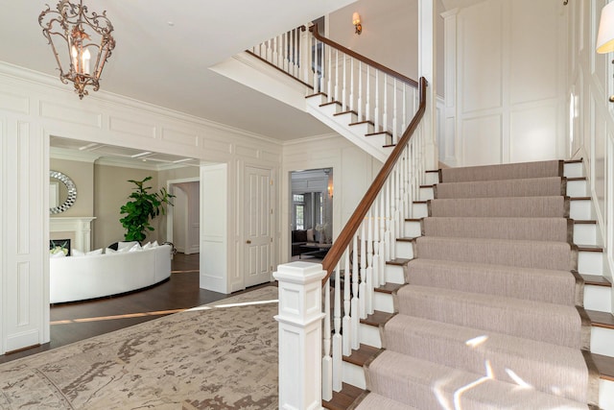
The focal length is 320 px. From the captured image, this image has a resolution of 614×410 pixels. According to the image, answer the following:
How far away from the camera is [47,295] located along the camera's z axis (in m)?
3.45

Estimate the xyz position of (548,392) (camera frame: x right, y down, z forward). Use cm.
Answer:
(114, 88, 151)

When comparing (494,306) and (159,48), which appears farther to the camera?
(159,48)

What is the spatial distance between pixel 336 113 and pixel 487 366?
351 cm

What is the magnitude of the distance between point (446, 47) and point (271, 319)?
15.7 feet

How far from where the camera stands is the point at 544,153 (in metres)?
4.17

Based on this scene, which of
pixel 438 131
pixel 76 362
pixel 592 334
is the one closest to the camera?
pixel 592 334

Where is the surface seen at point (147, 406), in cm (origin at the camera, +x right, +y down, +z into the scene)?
(-111, 140, 221)

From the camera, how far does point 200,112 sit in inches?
187

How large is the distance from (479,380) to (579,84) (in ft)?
8.76

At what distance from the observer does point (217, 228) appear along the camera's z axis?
561cm

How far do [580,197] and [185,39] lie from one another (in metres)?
3.45

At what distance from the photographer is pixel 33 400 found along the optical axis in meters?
2.30

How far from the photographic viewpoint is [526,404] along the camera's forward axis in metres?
1.45

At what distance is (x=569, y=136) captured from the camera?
3.57 meters

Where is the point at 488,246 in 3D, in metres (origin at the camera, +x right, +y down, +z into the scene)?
(1.29, 0.29, 2.27)

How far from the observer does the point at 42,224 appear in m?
3.42

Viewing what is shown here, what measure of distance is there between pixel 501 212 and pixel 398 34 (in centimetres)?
413

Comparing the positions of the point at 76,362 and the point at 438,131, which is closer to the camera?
the point at 76,362

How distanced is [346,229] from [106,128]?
3.55 metres

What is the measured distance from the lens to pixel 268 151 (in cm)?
632

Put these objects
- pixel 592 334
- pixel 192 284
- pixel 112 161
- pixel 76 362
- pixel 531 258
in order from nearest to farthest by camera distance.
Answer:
pixel 592 334, pixel 531 258, pixel 76 362, pixel 192 284, pixel 112 161
